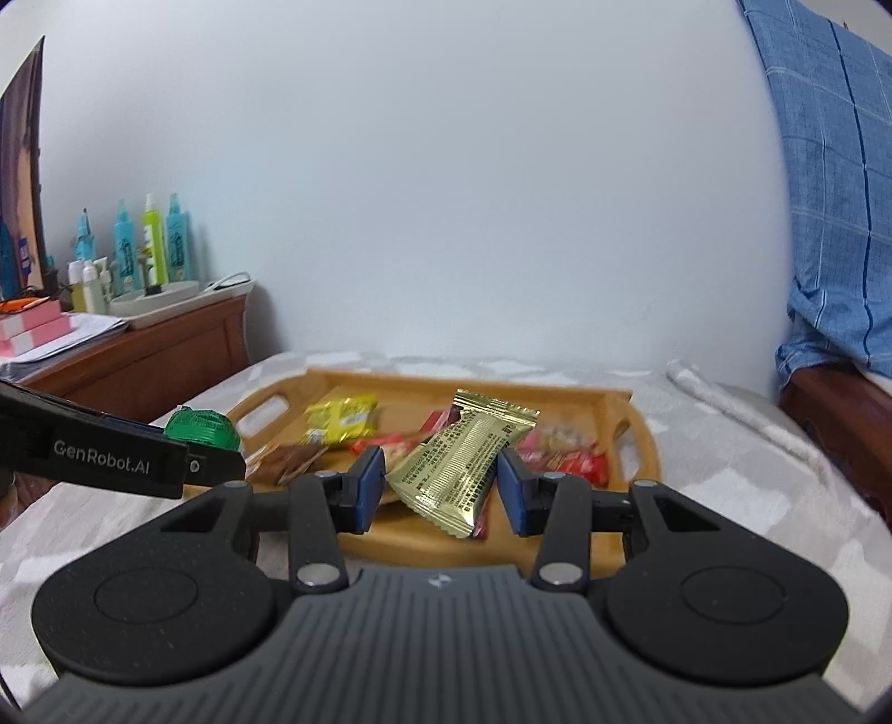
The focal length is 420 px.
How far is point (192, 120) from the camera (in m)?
0.68
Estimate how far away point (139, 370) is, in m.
0.48
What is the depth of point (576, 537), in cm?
6.8
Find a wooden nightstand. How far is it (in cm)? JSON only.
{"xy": [137, 375], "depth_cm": 47.3}
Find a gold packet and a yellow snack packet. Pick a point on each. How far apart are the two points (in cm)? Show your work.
Gold packet: at (444, 478), depth ≈ 13.6 cm
Yellow snack packet: at (333, 421), depth ≈ 36.9 cm
Offset in the image plane ≈ 10.2 cm
Depth offset = 36.9 − 13.6 = 23.3 cm
Distance = √(offset in the image plane² + depth offset²) = √(10.2² + 23.3²) = 25.4 cm
